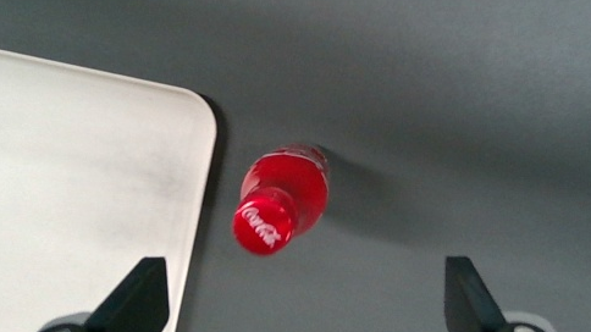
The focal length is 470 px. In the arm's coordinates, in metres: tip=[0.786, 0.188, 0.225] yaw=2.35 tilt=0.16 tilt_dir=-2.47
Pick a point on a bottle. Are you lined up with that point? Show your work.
Bottle: at (285, 199)
Where the gripper would land: (310, 211)
Gap right in the image ~ -0.011 m
Gap up in the image ~ 0.012 m
Image right, in the arm's axes = (cos(yaw), sin(yaw)) = (cos(2.35), sin(2.35)) = (-0.703, 0.711)
Image up, in the arm's axes = (-sin(yaw), cos(yaw)) = (-0.711, -0.703)
Move = gap right * image right + gap up * image up = -0.011 * (-0.703, 0.711) + 0.012 * (-0.711, -0.703) = (-0.001, -0.016) m
Target = tip + move = (0.786, 0.188) + (-0.001, -0.016) = (0.785, 0.172) m
Distance to move = sqrt((-0.001)**2 + (-0.016)**2) = 0.016 m
Lined up (within 0.02 m)? 0.016 < 0.02, so yes
